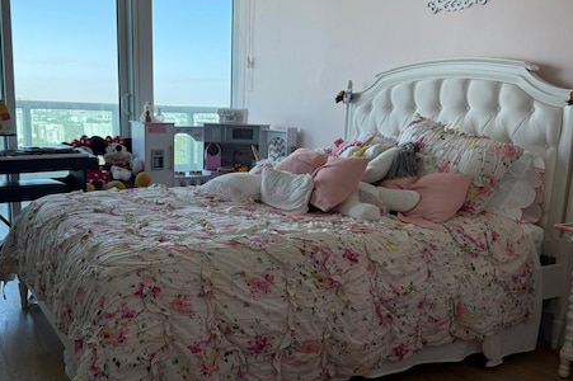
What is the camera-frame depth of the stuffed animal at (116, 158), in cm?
390.8
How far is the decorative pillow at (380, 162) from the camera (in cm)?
253.1
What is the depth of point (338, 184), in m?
2.344
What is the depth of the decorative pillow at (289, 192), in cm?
244.9
